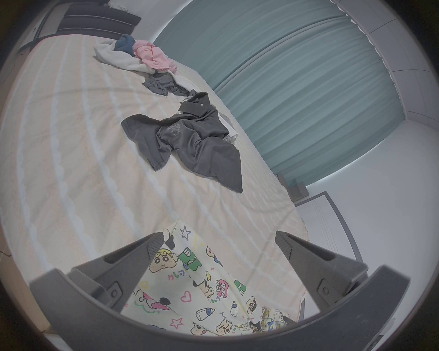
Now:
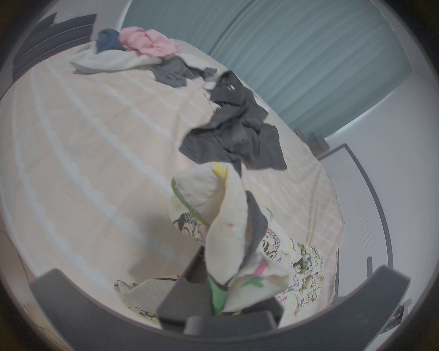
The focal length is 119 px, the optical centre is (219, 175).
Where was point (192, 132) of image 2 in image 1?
[140, 118]
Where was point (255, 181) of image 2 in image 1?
[184, 179]
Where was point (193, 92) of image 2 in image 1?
[167, 101]
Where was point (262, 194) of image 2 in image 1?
[187, 194]
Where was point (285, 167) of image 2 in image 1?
[239, 190]
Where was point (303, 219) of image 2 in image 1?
[250, 251]
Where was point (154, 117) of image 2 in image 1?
[121, 101]
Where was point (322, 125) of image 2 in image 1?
[304, 172]
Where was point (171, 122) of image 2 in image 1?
[130, 108]
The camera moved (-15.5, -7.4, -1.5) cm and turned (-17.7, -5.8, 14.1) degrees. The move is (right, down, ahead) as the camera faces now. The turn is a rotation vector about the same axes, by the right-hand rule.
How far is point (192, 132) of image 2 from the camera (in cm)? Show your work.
Match in image 1: (140, 118)
Lens distortion: too large to triangulate
Depth ~ 21.9 cm
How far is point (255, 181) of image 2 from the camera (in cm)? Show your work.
Match in image 1: (184, 179)
Lens distortion: small
Corrected for the turn = (184, 179) rotated by (17.7, 5.8, -14.1) degrees = (193, 149)
Shift in x = 193 - 255 = -62 px
Pixels from centre = 193 - 219 = -26 px
Depth = (focal length * move right - pixels from centre * move ahead) / shift = (119 * (-15.5) - (-26) * (-1.5)) / (-62) = (-1844.5 - 39) / (-62) = -1883.5 / (-62) = 30.4 cm
